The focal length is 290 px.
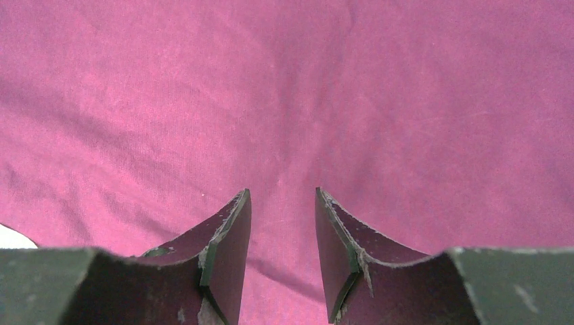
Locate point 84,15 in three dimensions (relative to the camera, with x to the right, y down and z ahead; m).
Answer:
(-0.150, -0.110, 0.217)

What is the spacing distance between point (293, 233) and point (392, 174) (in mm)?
91

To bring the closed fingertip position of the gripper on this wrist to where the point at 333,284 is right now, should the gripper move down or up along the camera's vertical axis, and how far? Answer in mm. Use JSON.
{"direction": "down", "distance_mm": 21}

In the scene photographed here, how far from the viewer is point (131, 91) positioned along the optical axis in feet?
0.726

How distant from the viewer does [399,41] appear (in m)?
0.222

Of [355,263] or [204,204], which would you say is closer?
[355,263]

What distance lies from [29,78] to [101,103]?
5.6 centimetres

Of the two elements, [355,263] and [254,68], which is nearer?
[355,263]

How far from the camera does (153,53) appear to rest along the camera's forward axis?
220 mm

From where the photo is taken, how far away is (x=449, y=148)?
9.02 inches

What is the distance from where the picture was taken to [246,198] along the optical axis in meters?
0.131

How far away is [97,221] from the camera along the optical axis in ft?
0.745

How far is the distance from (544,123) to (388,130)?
12.5 centimetres

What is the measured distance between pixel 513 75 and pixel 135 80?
0.291 m

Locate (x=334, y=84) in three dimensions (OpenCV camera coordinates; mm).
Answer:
(37, -61, 224)

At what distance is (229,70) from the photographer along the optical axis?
0.727ft

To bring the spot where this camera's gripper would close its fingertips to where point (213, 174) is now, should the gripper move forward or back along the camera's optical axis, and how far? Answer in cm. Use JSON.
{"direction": "forward", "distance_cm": 7.7}

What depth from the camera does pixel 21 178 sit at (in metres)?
0.224

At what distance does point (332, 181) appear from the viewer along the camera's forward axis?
0.229 m

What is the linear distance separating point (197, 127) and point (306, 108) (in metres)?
0.085

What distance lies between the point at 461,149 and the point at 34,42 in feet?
1.103

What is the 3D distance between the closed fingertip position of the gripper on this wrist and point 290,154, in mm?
81

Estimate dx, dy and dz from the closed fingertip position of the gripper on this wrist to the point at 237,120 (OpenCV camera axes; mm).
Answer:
(-35, -49, 75)

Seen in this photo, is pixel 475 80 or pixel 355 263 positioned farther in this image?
pixel 475 80

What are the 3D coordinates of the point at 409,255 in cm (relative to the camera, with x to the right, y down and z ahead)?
(3.0, 2.2, 7.0)
